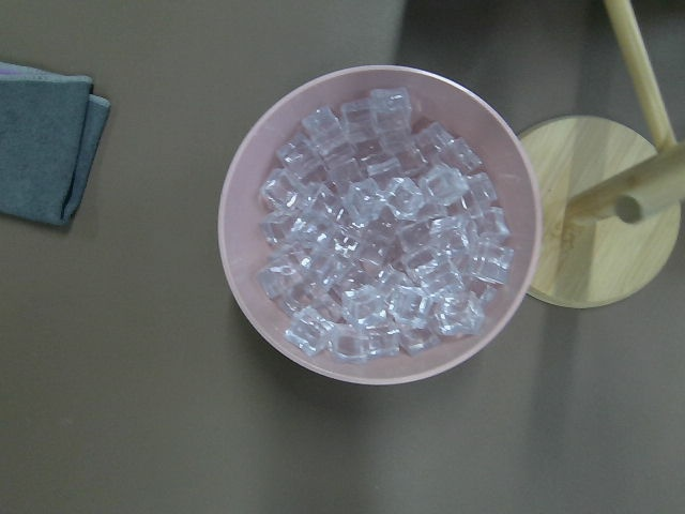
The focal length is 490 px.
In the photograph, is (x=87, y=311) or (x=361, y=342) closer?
(x=361, y=342)

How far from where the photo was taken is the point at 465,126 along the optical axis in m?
0.34

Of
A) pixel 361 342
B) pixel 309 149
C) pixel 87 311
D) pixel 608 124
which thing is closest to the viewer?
pixel 361 342

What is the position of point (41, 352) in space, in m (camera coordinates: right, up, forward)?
(-0.255, -0.082, 0.417)

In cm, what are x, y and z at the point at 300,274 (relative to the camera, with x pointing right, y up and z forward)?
(-3.1, -1.4, 35.0)

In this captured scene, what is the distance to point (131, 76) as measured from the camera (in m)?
0.43

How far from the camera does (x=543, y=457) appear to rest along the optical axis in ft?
1.26

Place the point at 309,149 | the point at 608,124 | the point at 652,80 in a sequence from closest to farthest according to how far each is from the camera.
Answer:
1. the point at 652,80
2. the point at 309,149
3. the point at 608,124

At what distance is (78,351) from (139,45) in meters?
0.27

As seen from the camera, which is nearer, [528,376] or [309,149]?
[309,149]

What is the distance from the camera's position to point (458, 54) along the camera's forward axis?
1.347ft

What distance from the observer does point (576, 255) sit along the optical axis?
383 millimetres

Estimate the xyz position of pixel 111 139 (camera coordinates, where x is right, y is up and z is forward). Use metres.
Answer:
(-0.200, 0.100, 0.426)

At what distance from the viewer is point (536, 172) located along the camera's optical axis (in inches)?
15.31

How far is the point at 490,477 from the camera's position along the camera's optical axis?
385 mm

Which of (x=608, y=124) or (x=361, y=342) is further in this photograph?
(x=608, y=124)

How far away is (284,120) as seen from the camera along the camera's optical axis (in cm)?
33.1

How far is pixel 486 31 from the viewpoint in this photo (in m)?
0.41

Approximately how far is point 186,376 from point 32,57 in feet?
1.03

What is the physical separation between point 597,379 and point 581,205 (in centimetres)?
13.9

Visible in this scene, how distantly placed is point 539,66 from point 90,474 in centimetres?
49.9

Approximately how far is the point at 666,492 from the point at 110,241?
0.49 metres

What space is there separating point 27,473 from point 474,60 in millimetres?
506
